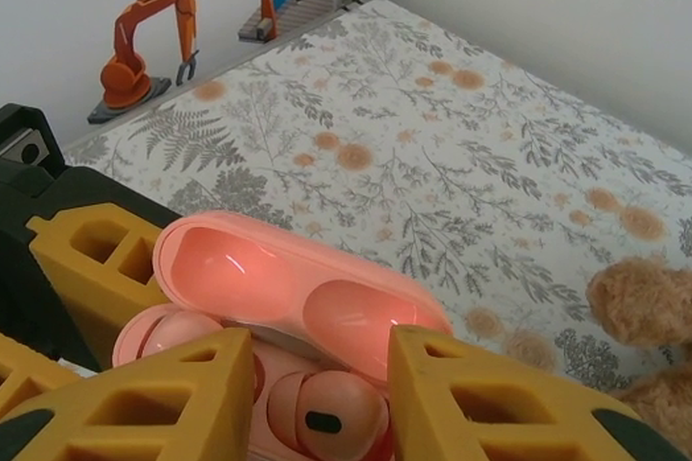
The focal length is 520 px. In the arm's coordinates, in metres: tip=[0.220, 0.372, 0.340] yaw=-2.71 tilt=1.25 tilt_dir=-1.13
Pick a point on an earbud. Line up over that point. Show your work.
Earbud: pixel (329, 415)
Going straight down, the gripper lands at: (320, 359)
Offset right in the picture ≈ 0.001 m
Offset up in the picture ≈ -0.009 m
Picture right, in the arm's axes = (cos(yaw), sin(yaw)) = (cos(-2.71), sin(-2.71)) = (-0.908, -0.418)
Picture up, in the arm's axes = (-sin(yaw), cos(yaw)) = (0.418, -0.908)
Move = offset right × picture right + offset up × picture up = 0.001 × (-0.908, -0.418) + (-0.009) × (0.418, -0.908) = (-0.005, 0.008) m
Goal = tip + move = (0.220, 0.372) + (-0.005, 0.008) = (0.215, 0.380) m
Length of the move = √((-0.005)² + 0.008²) = 0.009 m
Already lined up (within 0.02 m)? 0.009 < 0.02, so yes
